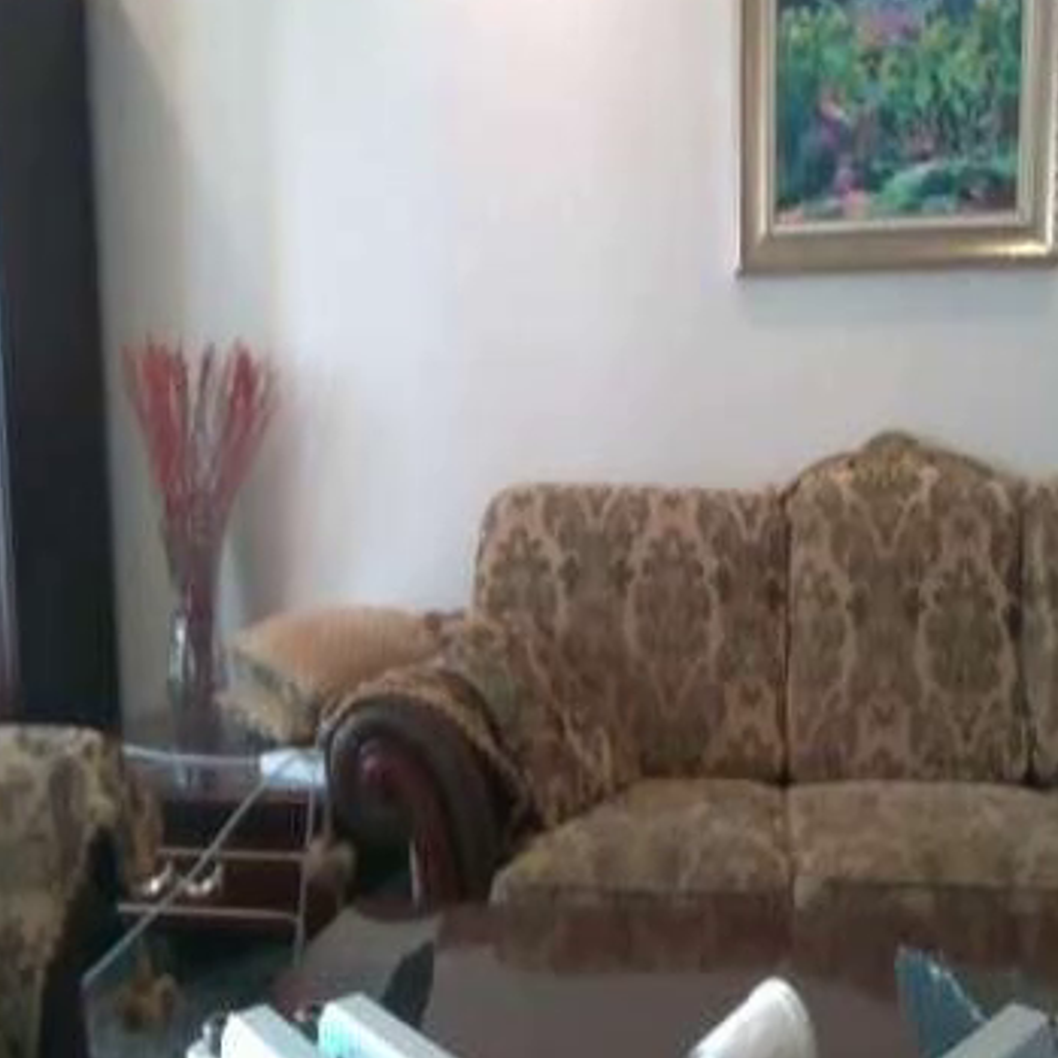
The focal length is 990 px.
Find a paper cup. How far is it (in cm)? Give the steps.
Position in the image: (759, 1035)
Opposite edges: (710, 1030), (813, 1030)
Size in the image = 813 - 710 = 103 px
Physical size ~ 8.8 cm
Distance from the camera = focal length * physical size / size in the image = 990 * 8.8 / 103 = 84.6 cm
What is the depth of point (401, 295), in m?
2.686
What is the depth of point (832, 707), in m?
2.249
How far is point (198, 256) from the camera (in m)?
2.756
